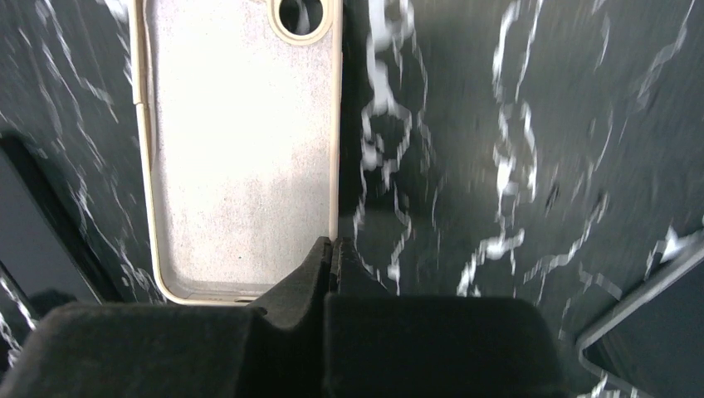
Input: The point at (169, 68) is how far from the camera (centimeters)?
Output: 13.4
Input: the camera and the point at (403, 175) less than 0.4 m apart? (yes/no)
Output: yes
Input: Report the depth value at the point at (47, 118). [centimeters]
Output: 21.1
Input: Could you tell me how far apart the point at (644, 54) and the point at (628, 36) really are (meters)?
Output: 0.010
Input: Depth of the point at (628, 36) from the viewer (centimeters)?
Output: 14.0
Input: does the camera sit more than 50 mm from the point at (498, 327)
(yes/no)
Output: no
